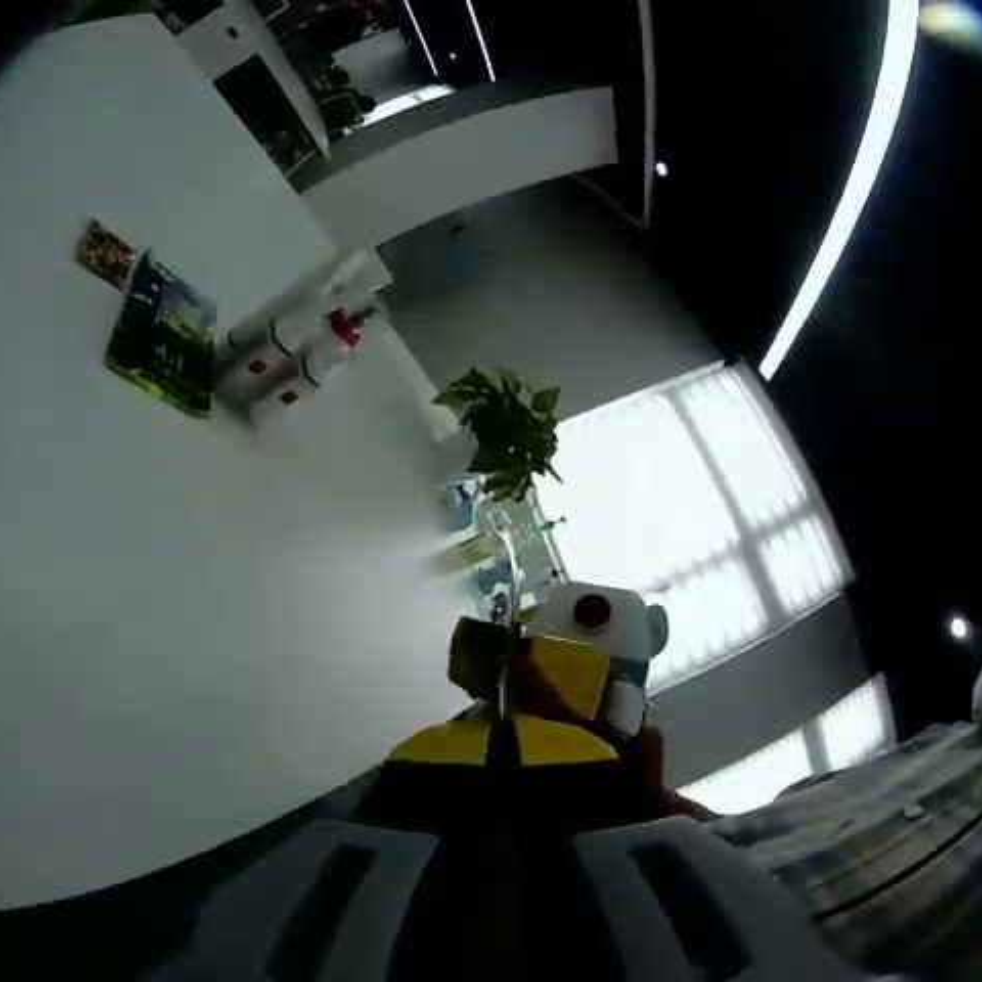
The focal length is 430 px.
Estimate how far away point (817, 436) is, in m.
2.247
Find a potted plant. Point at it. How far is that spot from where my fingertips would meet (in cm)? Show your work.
Where the fingertips would meet: pixel (489, 684), depth ~ 12.4 cm
Potted plant: pixel (508, 418), depth ~ 111.6 cm
Ahead = object depth - fingertip depth = 111.6 - 12.4 = 99.2 cm
Right of the fingertips ~ 3.0 cm
Down from the fingertips ~ -31.0 cm
Total distance = sqrt(ahead**2 + right**2 + down**2) = sqrt(99.2**2 + 3.0**2 + (-31.0)**2) = 104.0 cm
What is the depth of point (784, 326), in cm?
171.6
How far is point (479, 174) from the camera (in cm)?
214.5
